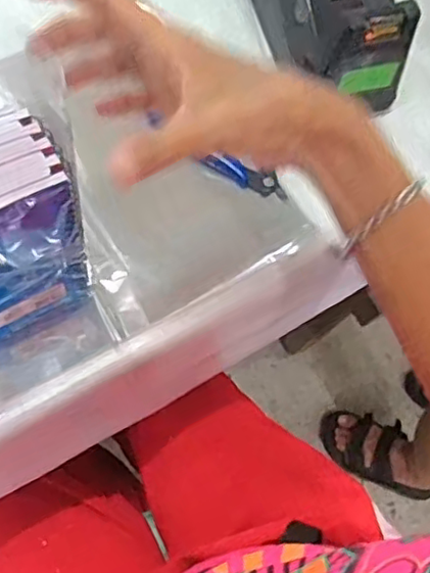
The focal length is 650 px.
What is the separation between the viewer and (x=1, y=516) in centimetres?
58.7

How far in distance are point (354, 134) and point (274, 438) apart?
358 millimetres

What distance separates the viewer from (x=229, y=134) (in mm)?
332

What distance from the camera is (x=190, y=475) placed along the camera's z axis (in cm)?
61.7

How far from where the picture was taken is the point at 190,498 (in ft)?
1.991

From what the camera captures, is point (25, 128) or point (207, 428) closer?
point (25, 128)

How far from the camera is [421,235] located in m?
0.354

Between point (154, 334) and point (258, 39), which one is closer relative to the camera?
point (154, 334)

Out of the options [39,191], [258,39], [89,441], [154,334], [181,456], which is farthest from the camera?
[181,456]

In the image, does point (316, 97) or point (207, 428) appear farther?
point (207, 428)

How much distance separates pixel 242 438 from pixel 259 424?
2.3 cm

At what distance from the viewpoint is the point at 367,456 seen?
3.935 ft

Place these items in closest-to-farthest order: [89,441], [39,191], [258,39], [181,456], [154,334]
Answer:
[39,191] < [154,334] < [89,441] < [258,39] < [181,456]

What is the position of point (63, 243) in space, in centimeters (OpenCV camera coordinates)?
(-8.9, -2.4, 38.0)

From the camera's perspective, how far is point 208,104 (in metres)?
0.331

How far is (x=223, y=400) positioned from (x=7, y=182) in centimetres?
36.8

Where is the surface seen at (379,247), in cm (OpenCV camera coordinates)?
(8.8, -1.9, 36.3)

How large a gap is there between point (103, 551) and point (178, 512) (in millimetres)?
81

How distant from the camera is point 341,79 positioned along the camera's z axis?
49.8 cm

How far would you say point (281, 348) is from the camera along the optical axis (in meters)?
1.279

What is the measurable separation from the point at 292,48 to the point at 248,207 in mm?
126

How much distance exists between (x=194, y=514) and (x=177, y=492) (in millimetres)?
28

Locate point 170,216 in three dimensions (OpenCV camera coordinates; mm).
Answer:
(-34, -50, 486)
